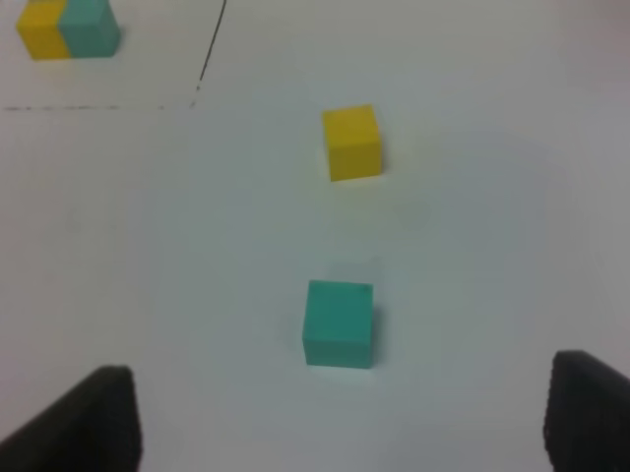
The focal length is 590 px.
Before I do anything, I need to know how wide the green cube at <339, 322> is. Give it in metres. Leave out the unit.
0.041
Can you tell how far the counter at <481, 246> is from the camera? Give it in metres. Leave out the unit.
0.427
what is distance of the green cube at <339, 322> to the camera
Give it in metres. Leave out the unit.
0.356
